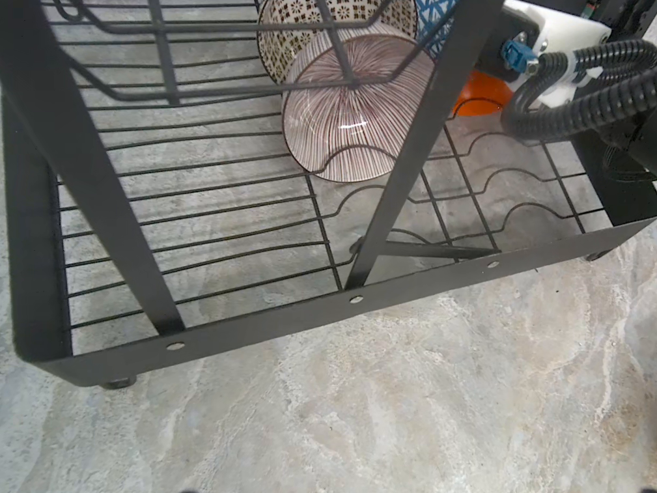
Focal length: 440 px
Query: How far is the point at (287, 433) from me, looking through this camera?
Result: about 280 mm
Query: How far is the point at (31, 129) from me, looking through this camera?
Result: about 106 mm
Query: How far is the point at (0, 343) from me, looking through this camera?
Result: about 290 mm
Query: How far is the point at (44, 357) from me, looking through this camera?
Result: about 236 mm
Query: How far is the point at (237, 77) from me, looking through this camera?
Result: about 382 mm
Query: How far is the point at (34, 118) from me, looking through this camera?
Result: about 104 mm
